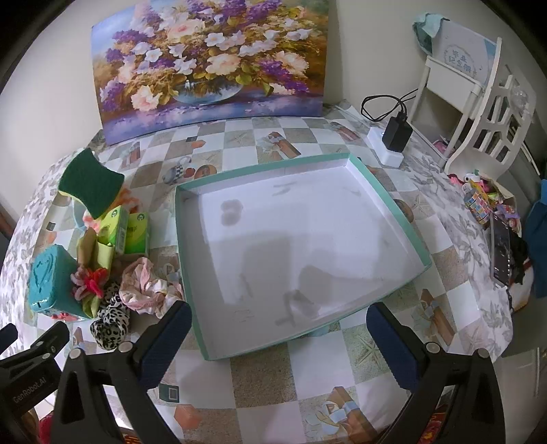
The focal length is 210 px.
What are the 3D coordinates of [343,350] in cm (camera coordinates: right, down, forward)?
(7.0, 11.6, 19.2)

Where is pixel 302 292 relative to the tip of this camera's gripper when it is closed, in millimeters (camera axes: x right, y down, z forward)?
(26, 20, 95)

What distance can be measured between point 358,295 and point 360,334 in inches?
1.84

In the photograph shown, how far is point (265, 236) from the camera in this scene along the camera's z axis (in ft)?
0.848

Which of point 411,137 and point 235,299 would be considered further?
point 411,137

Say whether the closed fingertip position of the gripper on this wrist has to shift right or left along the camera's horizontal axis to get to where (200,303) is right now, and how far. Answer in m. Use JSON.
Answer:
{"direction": "left", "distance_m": 0.085}

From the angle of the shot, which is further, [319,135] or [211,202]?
[319,135]

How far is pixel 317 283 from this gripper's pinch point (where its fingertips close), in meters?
0.111

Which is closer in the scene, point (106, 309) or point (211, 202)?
point (106, 309)

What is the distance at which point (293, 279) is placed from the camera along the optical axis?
0.232 m

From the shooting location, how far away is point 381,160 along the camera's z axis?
37.2cm

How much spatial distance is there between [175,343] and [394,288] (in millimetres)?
244

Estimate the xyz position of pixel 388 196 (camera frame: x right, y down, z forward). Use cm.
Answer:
(16.5, -6.6, 27.6)

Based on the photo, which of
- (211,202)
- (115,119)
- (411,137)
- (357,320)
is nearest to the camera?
(357,320)

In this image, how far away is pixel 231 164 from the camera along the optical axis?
0.332 m

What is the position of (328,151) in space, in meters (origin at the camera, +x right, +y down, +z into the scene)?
(0.097, -0.171, 0.365)

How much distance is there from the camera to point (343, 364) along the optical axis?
183mm

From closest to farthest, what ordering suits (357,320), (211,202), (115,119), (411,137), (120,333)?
(120,333) → (357,320) → (211,202) → (115,119) → (411,137)

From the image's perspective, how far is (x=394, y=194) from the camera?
32.4 centimetres

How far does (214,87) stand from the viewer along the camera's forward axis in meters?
0.368

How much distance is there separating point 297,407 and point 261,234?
0.668ft

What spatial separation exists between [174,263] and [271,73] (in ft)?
1.452

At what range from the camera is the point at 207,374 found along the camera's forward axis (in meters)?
0.171

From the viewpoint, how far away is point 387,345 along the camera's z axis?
78 mm

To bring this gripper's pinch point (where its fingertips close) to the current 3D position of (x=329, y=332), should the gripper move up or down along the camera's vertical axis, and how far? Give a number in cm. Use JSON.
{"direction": "down", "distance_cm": 6.1}

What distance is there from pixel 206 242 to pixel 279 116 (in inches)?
14.80

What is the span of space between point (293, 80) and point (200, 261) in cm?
44.3
